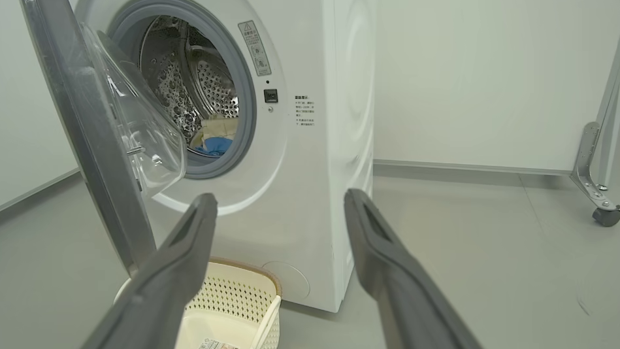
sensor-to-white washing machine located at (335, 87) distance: 18.6 inches
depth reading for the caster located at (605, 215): 34.5 inches
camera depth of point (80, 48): 10.4 inches
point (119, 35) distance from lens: 20.5 inches
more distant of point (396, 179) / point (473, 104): point (396, 179)
